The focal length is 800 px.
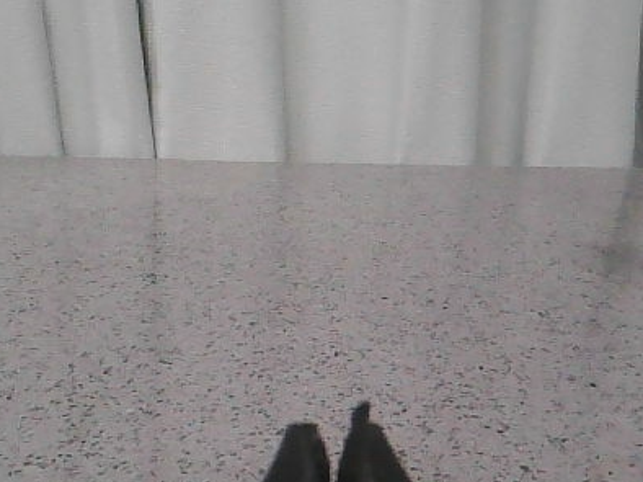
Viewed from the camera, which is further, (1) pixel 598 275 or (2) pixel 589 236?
(2) pixel 589 236

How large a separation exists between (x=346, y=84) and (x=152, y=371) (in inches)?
15.16

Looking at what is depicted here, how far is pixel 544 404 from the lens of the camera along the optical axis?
1.044 ft

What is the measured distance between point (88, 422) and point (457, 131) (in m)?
0.440

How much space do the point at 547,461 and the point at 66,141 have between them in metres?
0.494

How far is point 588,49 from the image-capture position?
25.26 inches

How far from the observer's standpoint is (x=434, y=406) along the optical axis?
31.5 centimetres

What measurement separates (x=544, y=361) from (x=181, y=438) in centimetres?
16.1

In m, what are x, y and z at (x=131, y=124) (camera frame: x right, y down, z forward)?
(-0.150, -0.092, 0.641)

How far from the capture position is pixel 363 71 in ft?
2.151

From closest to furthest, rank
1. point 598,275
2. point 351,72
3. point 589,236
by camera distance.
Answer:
point 598,275, point 589,236, point 351,72

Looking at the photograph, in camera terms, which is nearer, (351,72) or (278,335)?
(278,335)

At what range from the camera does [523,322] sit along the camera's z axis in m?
0.389

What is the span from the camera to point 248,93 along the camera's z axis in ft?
2.105

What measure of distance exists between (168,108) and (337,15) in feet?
0.502

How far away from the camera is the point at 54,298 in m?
0.401

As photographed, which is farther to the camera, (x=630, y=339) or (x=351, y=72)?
(x=351, y=72)

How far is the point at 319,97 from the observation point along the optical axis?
671mm

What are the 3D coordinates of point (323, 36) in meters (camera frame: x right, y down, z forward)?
(0.002, -0.165, 0.654)

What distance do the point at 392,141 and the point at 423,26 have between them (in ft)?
0.315

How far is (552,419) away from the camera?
12.13 inches

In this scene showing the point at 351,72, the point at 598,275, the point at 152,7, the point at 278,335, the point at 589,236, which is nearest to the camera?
the point at 278,335

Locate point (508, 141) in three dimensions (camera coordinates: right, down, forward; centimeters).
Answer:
(15.8, -8.4, 68.0)
